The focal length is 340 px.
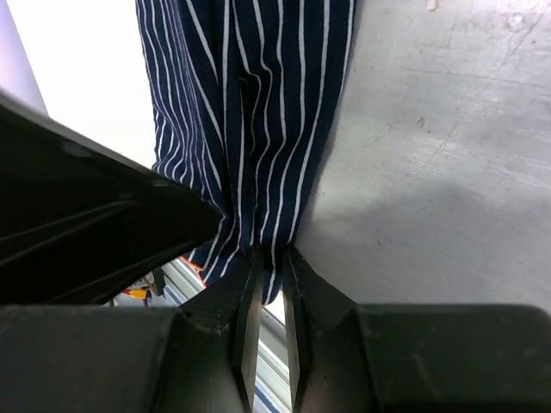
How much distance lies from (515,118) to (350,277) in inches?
2.98

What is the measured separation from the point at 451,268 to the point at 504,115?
4.3 centimetres

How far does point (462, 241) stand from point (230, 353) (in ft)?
0.23

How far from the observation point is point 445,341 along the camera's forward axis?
0.03 metres

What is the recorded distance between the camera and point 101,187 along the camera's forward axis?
0.09m

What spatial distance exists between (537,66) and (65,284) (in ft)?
0.40

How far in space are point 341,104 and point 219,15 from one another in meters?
0.04

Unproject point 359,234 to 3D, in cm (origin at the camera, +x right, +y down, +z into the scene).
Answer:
(2.9, 1.0, 11.5)

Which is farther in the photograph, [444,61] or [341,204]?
[341,204]

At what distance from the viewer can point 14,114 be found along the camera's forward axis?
0.07 metres

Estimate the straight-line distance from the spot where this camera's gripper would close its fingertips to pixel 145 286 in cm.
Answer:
30.1

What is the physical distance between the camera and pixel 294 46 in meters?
0.10

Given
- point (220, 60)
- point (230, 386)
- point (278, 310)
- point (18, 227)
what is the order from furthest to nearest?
point (278, 310) > point (220, 60) > point (18, 227) > point (230, 386)

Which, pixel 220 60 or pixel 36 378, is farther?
pixel 220 60

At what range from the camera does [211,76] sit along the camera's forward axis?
10.7cm

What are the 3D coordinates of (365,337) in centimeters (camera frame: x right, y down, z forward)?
(0.9, 1.4, 3.5)

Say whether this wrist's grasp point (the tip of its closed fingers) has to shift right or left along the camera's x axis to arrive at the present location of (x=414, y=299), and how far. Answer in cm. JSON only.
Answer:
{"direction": "right", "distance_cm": 4.8}

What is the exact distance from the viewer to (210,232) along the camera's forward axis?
4.80 inches

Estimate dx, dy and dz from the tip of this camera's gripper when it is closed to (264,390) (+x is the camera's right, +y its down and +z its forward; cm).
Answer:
(-0.4, 11.6, 9.5)

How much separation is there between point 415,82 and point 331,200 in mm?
49

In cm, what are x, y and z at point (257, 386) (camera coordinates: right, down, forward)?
(-1.2, 13.5, 25.0)

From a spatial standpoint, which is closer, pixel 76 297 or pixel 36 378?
pixel 36 378

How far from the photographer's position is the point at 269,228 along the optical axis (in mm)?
136

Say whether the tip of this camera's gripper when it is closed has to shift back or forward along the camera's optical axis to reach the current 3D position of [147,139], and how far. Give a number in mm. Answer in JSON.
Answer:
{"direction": "forward", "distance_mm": 86}

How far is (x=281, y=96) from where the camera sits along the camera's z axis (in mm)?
107

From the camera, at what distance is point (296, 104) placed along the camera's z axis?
10.6cm

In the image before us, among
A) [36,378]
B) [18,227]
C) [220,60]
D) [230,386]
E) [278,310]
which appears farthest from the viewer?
[278,310]
